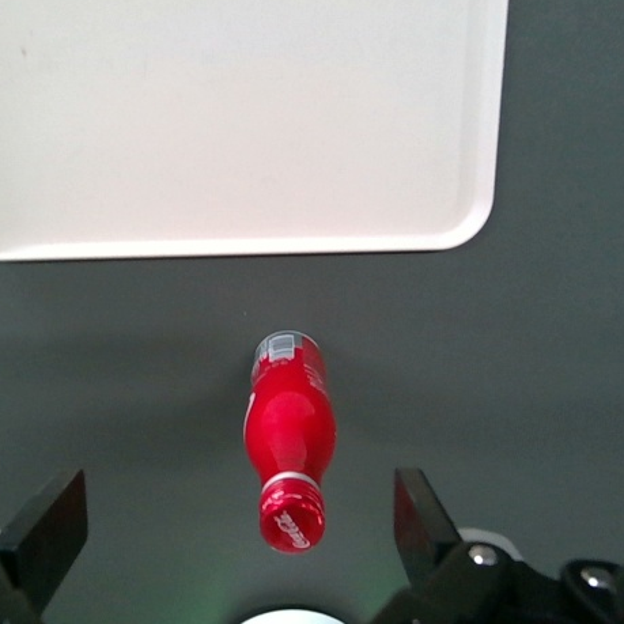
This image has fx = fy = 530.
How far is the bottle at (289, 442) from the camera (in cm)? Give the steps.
Actual size: about 4.9 cm
Edges: (245, 442), (335, 442)
Size in pixels = 335 - 245 = 90 px
Depth = focal length * actual size / size in pixels = 530 * 4.9 / 90 = 28.9 cm
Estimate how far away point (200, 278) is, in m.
0.383
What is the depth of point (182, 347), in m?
0.396
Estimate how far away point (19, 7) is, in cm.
33.7
